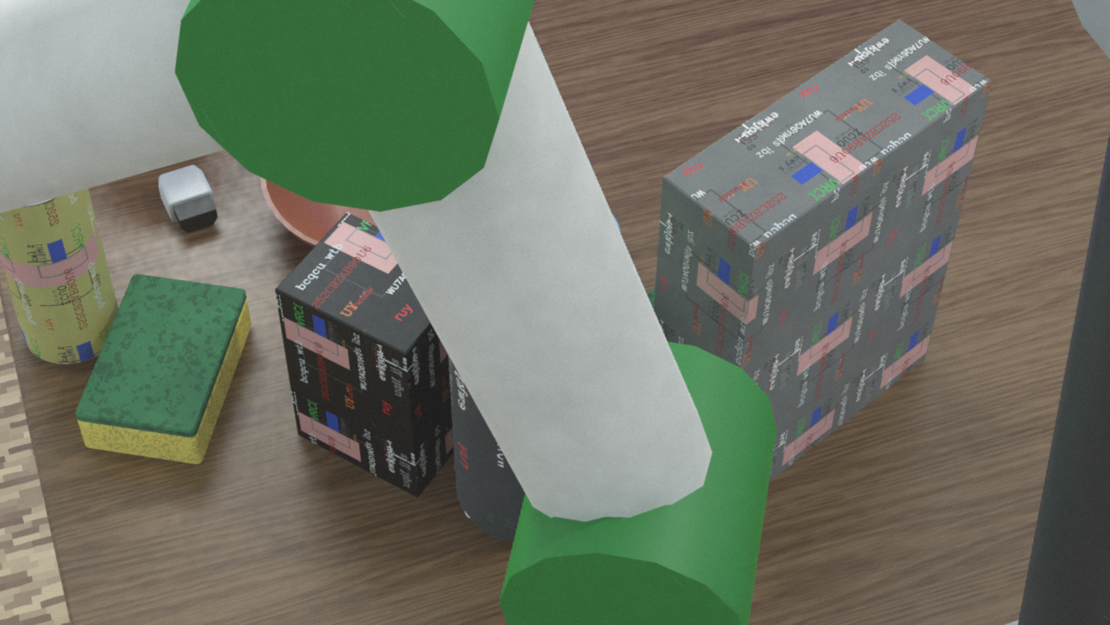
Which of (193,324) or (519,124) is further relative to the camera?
(193,324)

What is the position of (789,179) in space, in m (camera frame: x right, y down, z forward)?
(0.104, -0.059, 0.877)

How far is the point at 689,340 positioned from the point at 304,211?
29.6 centimetres

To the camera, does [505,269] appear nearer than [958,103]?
Yes

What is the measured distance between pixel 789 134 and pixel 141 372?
369 mm

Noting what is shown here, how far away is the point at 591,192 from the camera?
0.647 m

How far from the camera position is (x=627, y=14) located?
1260mm

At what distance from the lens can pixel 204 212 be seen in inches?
44.42

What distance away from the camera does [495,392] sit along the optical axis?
68.1cm

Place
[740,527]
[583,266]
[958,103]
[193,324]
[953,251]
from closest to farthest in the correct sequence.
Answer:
[583,266], [740,527], [958,103], [193,324], [953,251]

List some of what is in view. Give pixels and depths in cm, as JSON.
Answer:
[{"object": "can", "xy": [58, 277], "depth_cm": 101.7}, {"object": "box", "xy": [824, 231], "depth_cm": 89.0}]

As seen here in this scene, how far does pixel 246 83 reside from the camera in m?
0.563

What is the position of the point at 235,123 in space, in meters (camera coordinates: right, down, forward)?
(-0.094, -0.055, 0.576)

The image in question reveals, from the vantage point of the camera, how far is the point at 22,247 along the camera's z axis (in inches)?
39.21

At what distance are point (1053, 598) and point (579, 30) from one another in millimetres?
657

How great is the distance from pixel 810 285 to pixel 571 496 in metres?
0.241

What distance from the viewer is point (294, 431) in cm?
104.7

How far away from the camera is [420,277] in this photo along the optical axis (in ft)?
2.115
